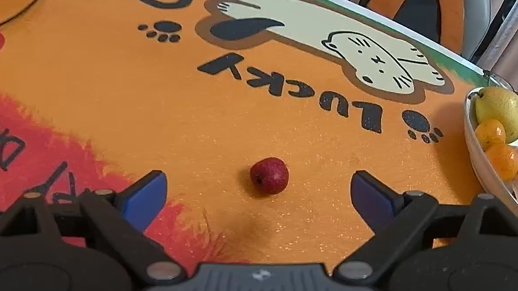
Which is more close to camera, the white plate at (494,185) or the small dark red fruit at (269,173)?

The small dark red fruit.

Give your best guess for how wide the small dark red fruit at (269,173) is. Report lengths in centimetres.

Looks like 2.3 cm.

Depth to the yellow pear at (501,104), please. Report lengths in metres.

Roughly 0.288 m.

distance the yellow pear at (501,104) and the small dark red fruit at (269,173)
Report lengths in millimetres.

Roughly 275 mm.

